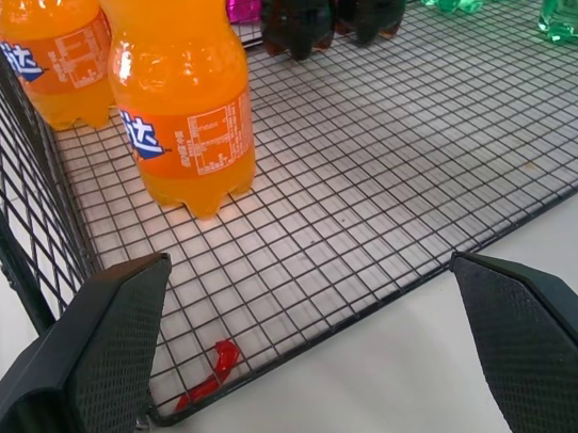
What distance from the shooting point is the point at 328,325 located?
0.18 metres

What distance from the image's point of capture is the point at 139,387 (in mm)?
82

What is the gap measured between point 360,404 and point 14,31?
0.835ft

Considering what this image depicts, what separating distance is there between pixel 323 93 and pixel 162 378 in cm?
23.1

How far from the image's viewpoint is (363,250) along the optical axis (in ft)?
0.71

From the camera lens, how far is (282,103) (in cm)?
30.8

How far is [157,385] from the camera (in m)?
0.17

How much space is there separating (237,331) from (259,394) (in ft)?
0.10

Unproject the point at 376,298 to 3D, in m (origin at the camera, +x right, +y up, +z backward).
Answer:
(0.040, -0.037, -0.193)

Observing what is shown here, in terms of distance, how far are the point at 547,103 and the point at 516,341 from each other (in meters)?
0.28

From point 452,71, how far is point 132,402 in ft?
1.11

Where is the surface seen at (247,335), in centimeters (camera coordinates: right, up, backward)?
(-1.8, -5.2, -18.3)

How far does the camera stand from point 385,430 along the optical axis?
154 mm

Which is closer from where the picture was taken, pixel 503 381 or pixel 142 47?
pixel 503 381

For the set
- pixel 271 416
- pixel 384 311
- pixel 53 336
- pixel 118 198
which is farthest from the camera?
pixel 118 198

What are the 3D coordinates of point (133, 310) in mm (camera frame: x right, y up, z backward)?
(-31, -19, -81)

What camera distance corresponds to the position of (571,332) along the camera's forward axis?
0.218 ft

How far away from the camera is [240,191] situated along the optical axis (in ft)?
0.78

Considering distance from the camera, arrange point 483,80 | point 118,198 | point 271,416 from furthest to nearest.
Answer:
1. point 483,80
2. point 118,198
3. point 271,416

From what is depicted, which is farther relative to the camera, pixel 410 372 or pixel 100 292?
pixel 410 372

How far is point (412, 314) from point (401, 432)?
0.05 meters

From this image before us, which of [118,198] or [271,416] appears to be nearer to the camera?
[271,416]

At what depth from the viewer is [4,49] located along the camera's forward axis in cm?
23.0
